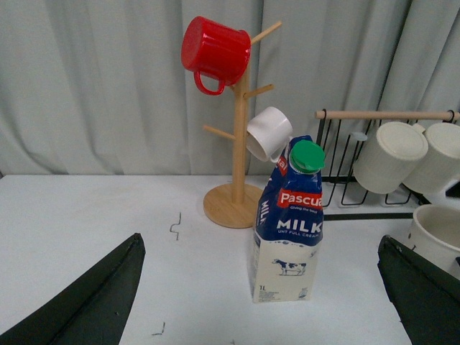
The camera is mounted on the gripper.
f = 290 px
The cup @ <216, 49> — depth? [meters] Leave out the unit.
Answer:
0.349
i wonder if the green cap @ <307, 154> is wider than 0.02 metres
True or false?
Answer:
True.
need width of the small white glossy mug @ <393, 151>
[meters] Leave out the unit.
Answer:
0.076
Estimate the physical length of the small white glossy mug @ <393, 151> from the picture. [meters] Leave out the unit.
Answer:
0.125
